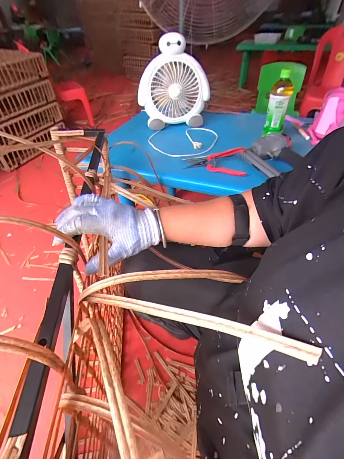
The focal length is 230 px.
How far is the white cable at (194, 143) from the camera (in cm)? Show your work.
Edges: (148, 143), (218, 136)
Actual size parallel to the image plane ≈ 25.2 cm
Apparent size = sqrt((218 - 148)^2 + (143 - 136)^2) = 70 px
Distance = focal length * actual size / apparent size = 230 * 25.2 / 70 = 82.8 cm
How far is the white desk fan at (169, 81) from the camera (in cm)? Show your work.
Edges: (173, 32), (173, 124)
Actual size parallel to the image plane ≈ 34.8 cm
Apparent size = 124 - 32 = 92 px
Distance = focal length * actual size / apparent size = 230 * 34.8 / 92 = 87.0 cm
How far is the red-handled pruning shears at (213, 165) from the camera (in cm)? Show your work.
Edges: (185, 160), (246, 175)
Actual size parallel to the image plane ≈ 18.4 cm
Apparent size = sqrt((246 - 185)^2 + (175 - 160)^2) = 63 px
Distance = focal length * actual size / apparent size = 230 * 18.4 / 63 = 67.2 cm
